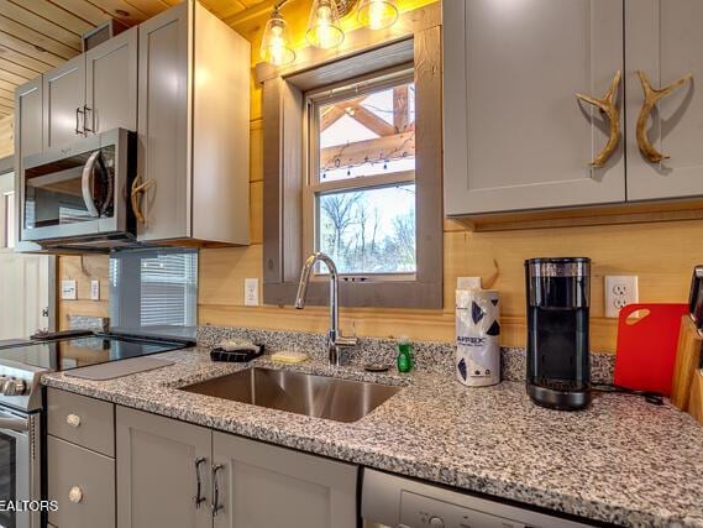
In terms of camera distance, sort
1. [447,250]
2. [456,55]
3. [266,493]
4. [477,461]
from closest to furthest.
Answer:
[477,461] → [266,493] → [456,55] → [447,250]

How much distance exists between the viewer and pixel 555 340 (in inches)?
40.8

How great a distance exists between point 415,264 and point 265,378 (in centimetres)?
71

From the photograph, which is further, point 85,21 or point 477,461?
point 85,21

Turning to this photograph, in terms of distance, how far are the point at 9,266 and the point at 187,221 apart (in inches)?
95.6

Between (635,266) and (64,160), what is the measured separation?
7.23 feet

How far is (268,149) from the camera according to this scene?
5.66ft

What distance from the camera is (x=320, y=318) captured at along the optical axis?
1.62 metres

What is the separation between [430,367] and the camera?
135cm

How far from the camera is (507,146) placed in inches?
39.4

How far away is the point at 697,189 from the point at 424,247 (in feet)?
2.37

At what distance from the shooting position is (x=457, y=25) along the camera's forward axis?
3.48 ft

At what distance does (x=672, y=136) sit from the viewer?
847mm

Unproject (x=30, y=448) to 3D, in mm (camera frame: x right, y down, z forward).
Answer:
(-1077, 617, 1316)

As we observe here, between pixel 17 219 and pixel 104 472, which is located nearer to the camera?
pixel 104 472

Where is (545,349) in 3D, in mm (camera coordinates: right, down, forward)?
(506, 222, 1047)

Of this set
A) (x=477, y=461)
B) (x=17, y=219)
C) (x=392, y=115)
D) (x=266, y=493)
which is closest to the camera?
(x=477, y=461)

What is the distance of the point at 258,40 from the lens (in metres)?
1.80

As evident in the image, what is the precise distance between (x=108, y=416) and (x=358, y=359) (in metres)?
0.81

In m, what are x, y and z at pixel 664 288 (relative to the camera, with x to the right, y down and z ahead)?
(0.84, 0.07, 1.08)

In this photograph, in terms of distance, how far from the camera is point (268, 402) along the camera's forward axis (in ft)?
4.83

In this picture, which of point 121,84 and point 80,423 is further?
point 121,84

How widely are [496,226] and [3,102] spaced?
339 cm
